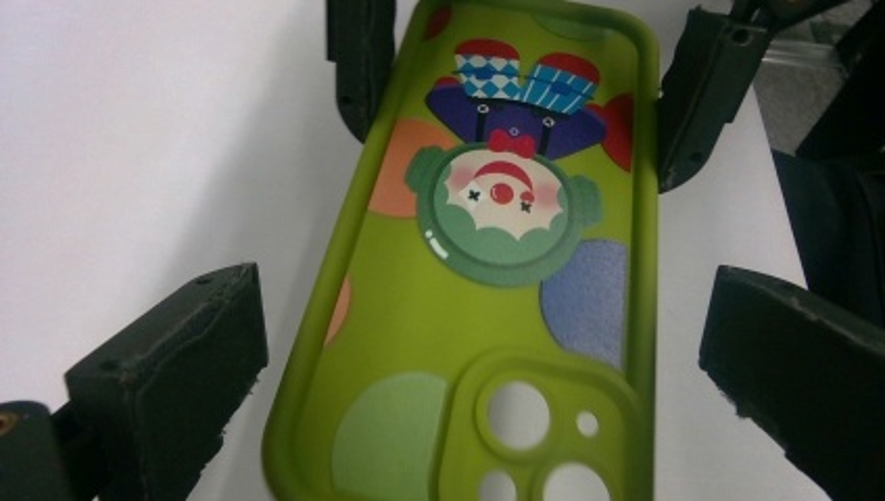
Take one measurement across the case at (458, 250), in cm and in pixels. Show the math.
Real span ≈ 6.7 cm
Opposite edges: (328, 249), (655, 252)
Span in pixels = √((655 − 328)² + (252 − 249)²) = 327 px
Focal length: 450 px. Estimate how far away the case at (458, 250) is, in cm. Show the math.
Distance from the camera = focal length × real span ÷ span in pixels = 450 × 6.7 ÷ 327 = 9.2 cm
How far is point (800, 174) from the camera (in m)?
0.311
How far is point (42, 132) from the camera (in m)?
0.201
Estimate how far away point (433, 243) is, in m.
0.091
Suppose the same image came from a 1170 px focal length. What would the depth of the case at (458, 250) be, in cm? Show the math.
Distance from the camera = focal length × real span ÷ span in pixels = 1170 × 6.7 ÷ 327 = 24.0 cm
